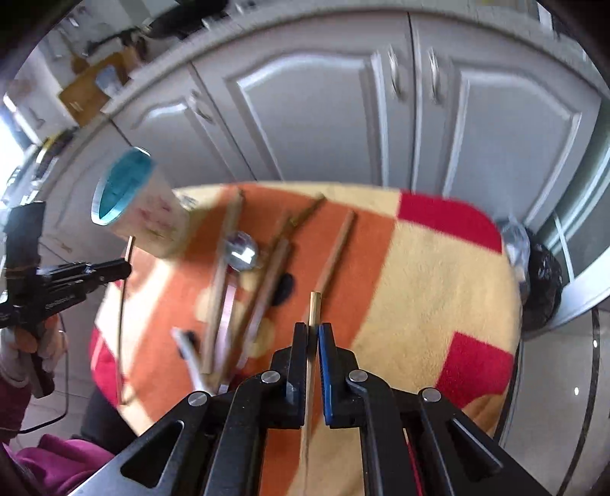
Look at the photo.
- Depth-wise, which is further back, the utensils at <225, 316> or the cabinet doors at <343, 99>?
- the cabinet doors
- Distance of pixel <136, 194> from the lens?
- 21.9 cm
- Checking: how far is pixel <194, 115> from my camera right now?
- 46.0 cm
- Estimate depth: pixel <146, 117>.
- 46.9 cm
- What depth would a depth sensor at the camera report for pixel <355, 298>?
- 21.4 cm
- Determine whether pixel <414, 207> is positioned at a distance of less than 14 cm from the camera.
- no
